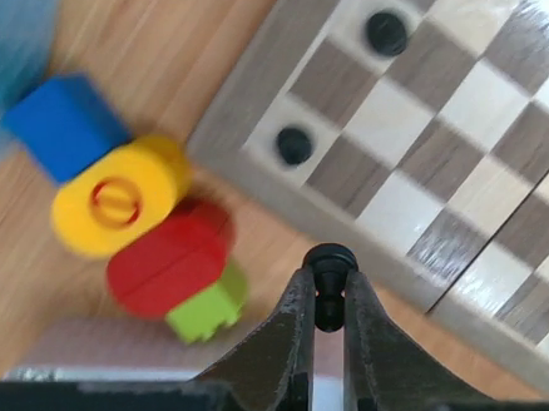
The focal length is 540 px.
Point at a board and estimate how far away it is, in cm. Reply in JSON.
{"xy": [528, 148], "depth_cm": 24.7}
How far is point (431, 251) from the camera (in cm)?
26.3
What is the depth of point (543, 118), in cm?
24.3
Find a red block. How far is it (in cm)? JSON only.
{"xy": [169, 265], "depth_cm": 25.9}
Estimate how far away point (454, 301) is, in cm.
27.1
